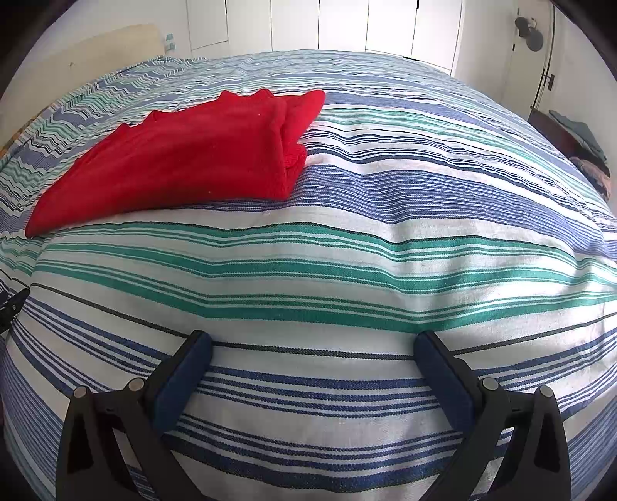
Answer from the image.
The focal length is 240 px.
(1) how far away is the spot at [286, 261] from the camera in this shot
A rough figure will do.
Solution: Its depth is about 11cm.
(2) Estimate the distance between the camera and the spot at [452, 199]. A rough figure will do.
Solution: Depth: 14cm.
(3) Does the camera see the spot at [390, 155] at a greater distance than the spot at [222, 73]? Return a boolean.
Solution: false
